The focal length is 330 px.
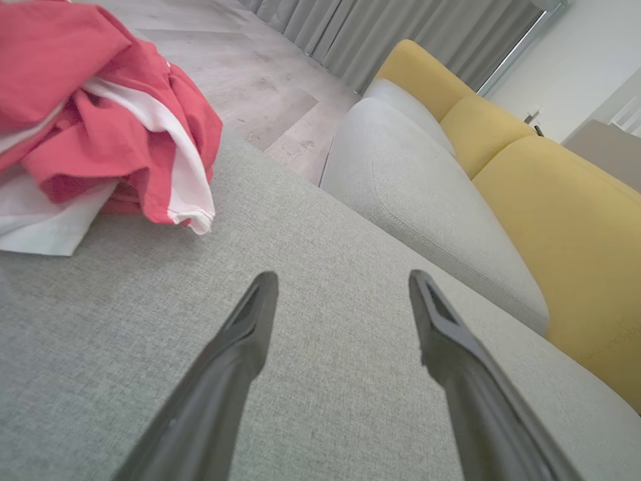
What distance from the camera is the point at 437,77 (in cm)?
253.3

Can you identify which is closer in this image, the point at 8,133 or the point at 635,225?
the point at 8,133

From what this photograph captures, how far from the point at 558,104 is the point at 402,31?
73.75 inches

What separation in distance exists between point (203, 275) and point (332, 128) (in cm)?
196.1

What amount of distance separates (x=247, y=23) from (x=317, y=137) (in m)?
1.71

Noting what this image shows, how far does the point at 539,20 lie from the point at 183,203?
13.161ft

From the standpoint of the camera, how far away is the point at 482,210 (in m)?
0.98

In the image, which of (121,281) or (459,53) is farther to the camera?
(459,53)

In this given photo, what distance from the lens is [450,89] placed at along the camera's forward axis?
8.299 ft

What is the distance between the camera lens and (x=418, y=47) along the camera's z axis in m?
2.61

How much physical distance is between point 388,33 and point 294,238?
3603mm

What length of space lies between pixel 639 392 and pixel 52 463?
3.442 ft

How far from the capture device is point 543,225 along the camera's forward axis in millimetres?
994

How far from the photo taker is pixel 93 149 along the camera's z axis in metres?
0.17

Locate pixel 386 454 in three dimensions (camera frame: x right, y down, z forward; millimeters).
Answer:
(38, 124, 180)

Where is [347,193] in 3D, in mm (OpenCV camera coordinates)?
(59, -102, 708)

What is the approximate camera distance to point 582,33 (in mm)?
2093

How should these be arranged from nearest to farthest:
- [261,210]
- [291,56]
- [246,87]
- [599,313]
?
1. [261,210]
2. [599,313]
3. [246,87]
4. [291,56]

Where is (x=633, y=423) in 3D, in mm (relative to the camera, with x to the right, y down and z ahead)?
(497, 290, 452)

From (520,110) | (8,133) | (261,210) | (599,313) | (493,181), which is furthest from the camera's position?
(520,110)

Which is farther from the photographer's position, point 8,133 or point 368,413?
point 368,413

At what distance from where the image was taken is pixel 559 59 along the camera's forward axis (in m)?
2.17

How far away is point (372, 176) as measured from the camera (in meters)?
0.70
